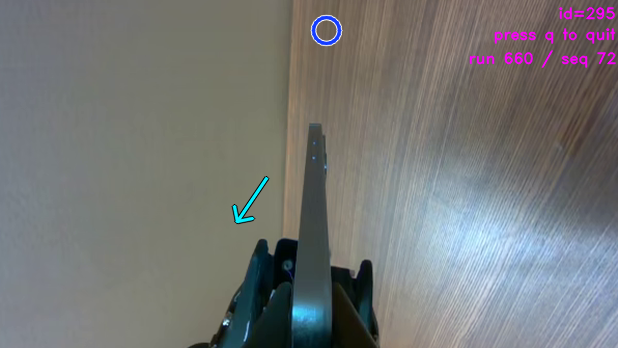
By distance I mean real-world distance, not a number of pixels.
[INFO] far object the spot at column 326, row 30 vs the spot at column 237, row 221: The spot at column 237, row 221.
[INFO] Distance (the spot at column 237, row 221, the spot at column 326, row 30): 0.363 m.
